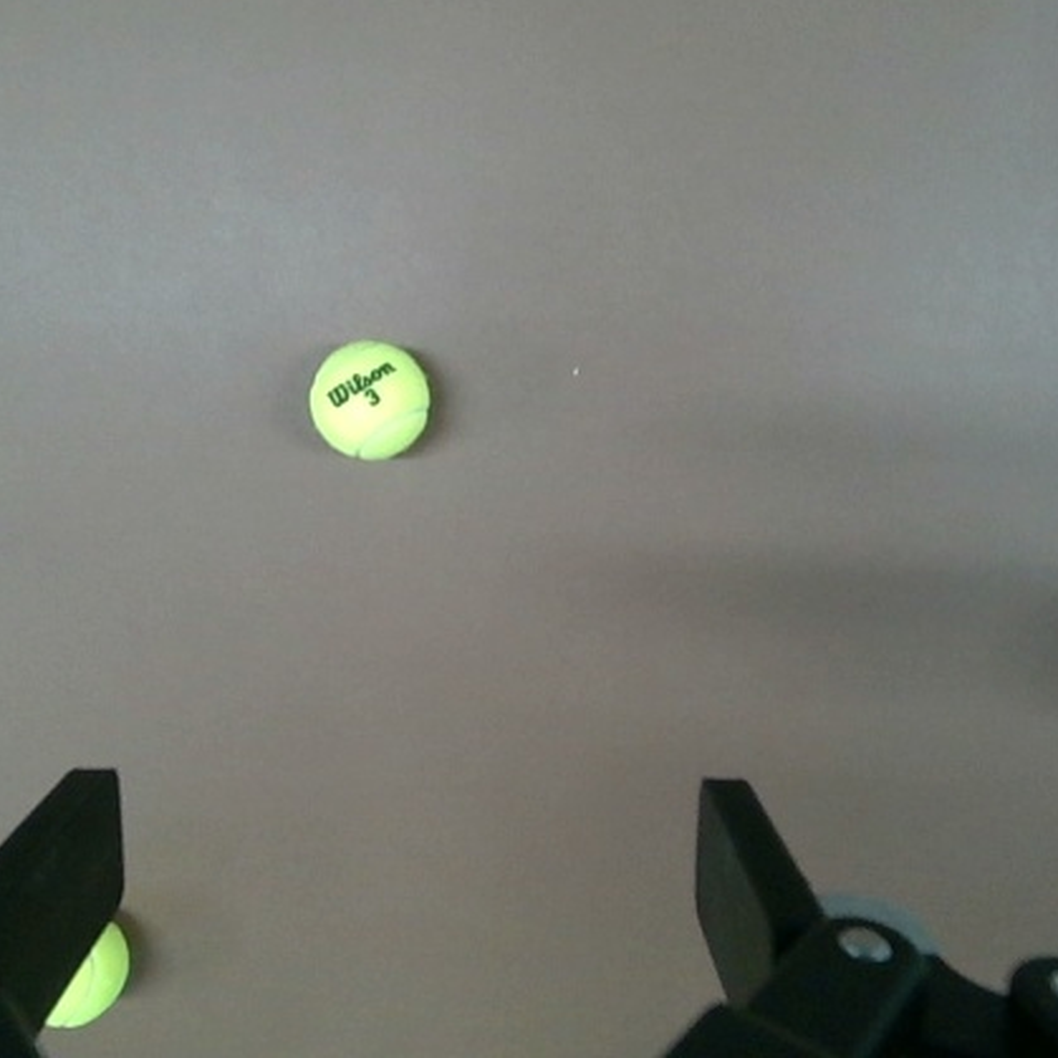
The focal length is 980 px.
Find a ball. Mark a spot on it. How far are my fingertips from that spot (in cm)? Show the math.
Where the fingertips would meet: at (411, 833), depth ≈ 16.4 cm
Ball: at (372, 390), depth ≈ 54.7 cm
Forward = object depth − fingertip depth = 54.7 − 16.4 = 38.3 cm
Right of the fingertips ≈ -4.5 cm
Down from the fingertips ≈ -10.3 cm
Straight-line distance = √(forward² + right² + down²) = √(38.3² + (-4.5)² + (-10.3)²) = 39.9 cm
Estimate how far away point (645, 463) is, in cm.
60.1
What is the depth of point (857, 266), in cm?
58.1
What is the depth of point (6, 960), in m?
0.12
